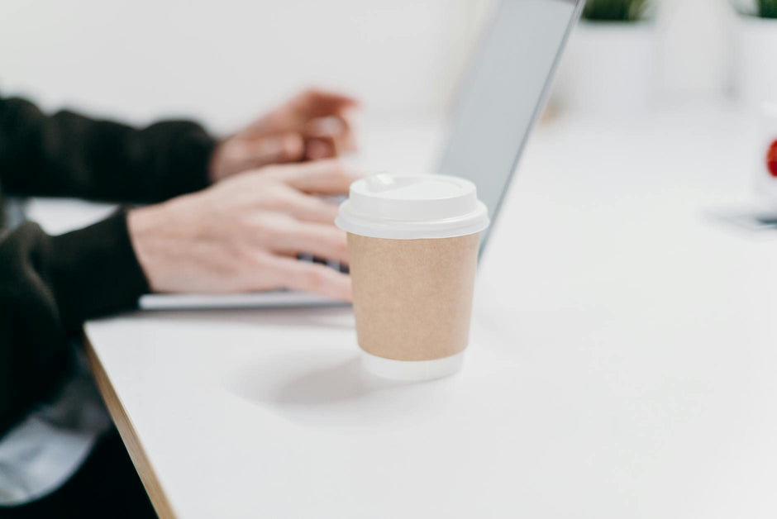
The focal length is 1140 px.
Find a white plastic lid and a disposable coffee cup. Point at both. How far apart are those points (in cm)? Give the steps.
White plastic lid: at (412, 207), depth: about 60.1 cm
Disposable coffee cup: at (412, 271), depth: about 61.1 cm
Difference in the image plane: about 3.4 cm
Depth difference = 61.1 - 60.1 = 1.0 cm
Total distance = sqrt(difference in the image plane^2 + depth difference^2) = sqrt(3.4^2 + 1.0^2) = 3.5 cm
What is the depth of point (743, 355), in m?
0.673
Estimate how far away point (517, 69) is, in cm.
75.7
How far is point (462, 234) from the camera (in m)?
0.608
